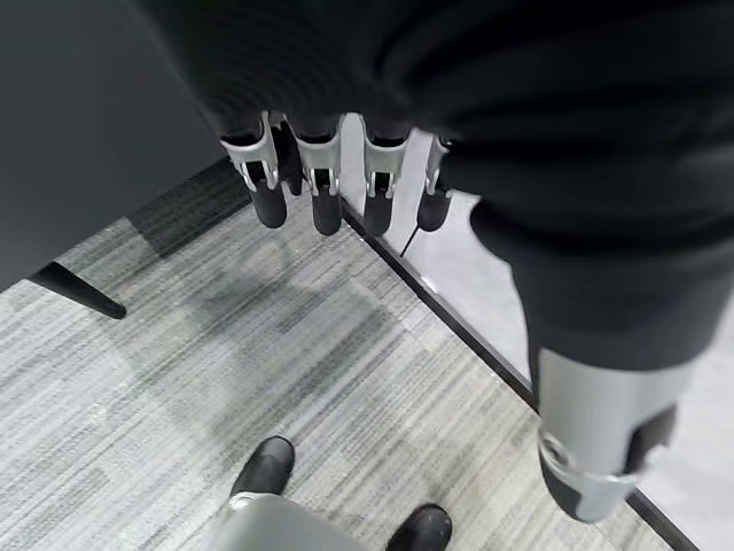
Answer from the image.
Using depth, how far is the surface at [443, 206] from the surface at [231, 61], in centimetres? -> Approximately 10.8 cm.
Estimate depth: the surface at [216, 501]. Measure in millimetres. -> 541 mm from the camera.
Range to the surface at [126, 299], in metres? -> The camera is 0.617 m from the surface at [126, 299].
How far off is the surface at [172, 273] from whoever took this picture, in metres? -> 0.641 m or so.
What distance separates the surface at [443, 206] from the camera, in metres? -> Estimated at 0.156 m.
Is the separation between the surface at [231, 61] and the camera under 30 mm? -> no
